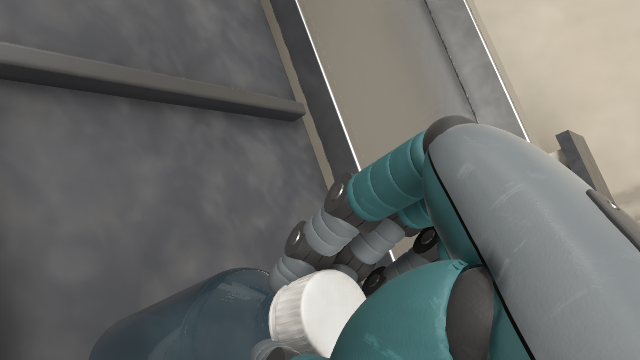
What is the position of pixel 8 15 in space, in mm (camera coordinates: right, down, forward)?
(-195, -103, 333)

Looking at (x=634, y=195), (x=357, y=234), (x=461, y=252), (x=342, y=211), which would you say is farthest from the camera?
(x=634, y=195)

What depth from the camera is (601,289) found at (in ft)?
0.262

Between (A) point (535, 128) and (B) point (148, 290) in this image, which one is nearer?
(B) point (148, 290)

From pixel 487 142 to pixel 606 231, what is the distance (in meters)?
0.036

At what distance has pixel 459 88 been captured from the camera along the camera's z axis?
121.1cm

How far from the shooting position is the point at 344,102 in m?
0.700

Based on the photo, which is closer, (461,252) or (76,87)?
(461,252)

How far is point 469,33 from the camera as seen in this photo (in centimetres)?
121.5

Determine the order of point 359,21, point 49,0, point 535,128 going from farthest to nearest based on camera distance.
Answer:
1. point 535,128
2. point 359,21
3. point 49,0

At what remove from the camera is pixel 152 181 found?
1.217 ft

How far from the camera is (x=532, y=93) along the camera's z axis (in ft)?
9.229

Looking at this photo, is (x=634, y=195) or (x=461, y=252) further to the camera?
(x=634, y=195)

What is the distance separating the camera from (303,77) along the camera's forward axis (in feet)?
1.882

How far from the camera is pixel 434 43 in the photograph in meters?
1.197

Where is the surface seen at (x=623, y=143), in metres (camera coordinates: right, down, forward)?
(1.475, -0.177, 2.582)

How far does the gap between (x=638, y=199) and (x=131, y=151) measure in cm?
274.2

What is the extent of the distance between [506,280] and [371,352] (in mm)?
30

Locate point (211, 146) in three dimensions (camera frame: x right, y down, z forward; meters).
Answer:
(-0.089, -0.027, 0.435)

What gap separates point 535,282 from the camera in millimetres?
86

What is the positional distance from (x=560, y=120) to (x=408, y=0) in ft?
6.192

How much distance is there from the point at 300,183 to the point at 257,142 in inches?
2.41

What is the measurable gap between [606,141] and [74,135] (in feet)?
9.114
